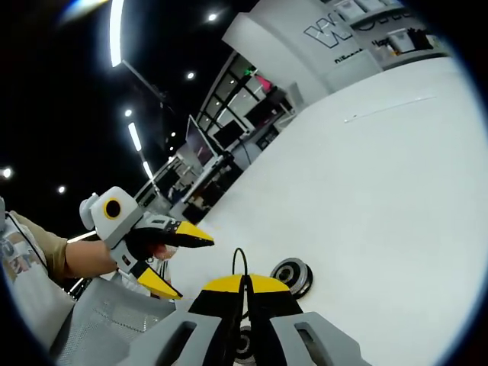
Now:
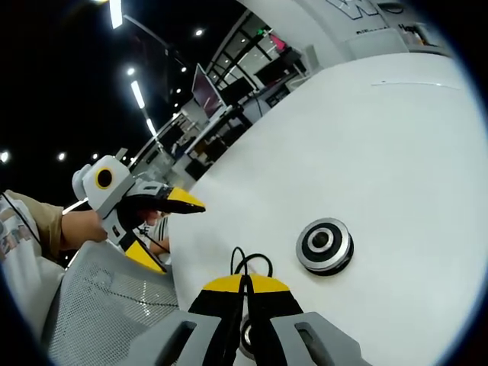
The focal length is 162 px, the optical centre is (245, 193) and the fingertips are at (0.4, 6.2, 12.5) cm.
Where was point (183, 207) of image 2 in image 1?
[191, 240]
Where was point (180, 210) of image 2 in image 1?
[188, 244]
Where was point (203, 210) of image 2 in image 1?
[211, 243]
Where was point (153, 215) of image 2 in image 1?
[161, 249]
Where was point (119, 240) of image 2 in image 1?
[130, 268]
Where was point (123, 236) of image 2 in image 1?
[134, 264]
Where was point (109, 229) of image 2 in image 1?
[118, 258]
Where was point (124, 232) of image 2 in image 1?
[135, 260]
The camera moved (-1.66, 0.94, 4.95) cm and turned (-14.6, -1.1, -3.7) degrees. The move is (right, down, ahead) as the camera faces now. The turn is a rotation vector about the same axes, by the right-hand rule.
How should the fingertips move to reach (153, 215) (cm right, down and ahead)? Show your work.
In image 1: (161, 249)
Lens distortion: too large to triangulate
Estimated depth ≈ 21.7 cm
Right of the camera ≈ -14.0 cm
Down from the camera ≈ 3.3 cm
From the fingertips = (right, down, depth) − fingertips = (-14.0, 3.3, 21.7) − (0.4, 6.2, 12.5) = (-14.4, -2.9, 9.2) cm
Would the fingertips close on that exact spot? no
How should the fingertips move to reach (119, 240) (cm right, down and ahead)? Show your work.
In image 1: (130, 268)
Lens distortion: too large to triangulate
Estimated depth ≈ 13.3 cm
Right of the camera ≈ -14.0 cm
Down from the camera ≈ 5.2 cm
From the fingertips = (right, down, depth) − fingertips = (-14.0, 5.2, 13.3) − (0.4, 6.2, 12.5) = (-14.4, -1.0, 0.8) cm
Would the fingertips close on that exact spot? no
